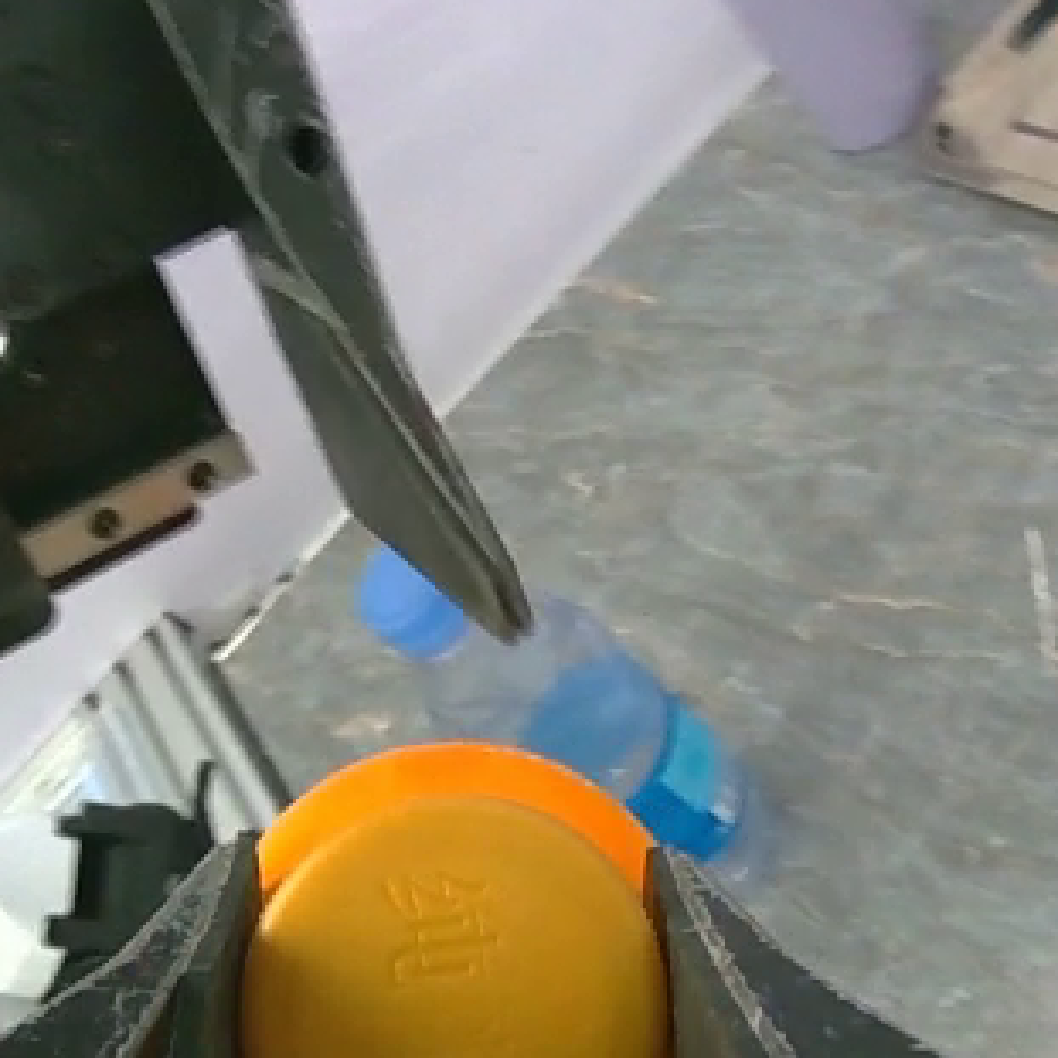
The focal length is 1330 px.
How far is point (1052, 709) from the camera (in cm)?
49.2
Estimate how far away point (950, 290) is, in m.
0.611
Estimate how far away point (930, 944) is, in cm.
47.9
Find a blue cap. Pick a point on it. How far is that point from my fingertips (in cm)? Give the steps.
Where the fingertips would meet: at (466, 879), depth ≈ 14.9 cm
Blue cap: at (403, 607), depth ≈ 38.8 cm
Forward = object depth - fingertip depth = 38.8 - 14.9 = 23.9 cm
Right of the fingertips ≈ -2.2 cm
Down from the fingertips ≈ -4.6 cm
Straight-line distance = sqrt(forward^2 + right^2 + down^2) = sqrt(23.9^2 + (-2.2)^2 + (-4.6)^2) = 24.4 cm
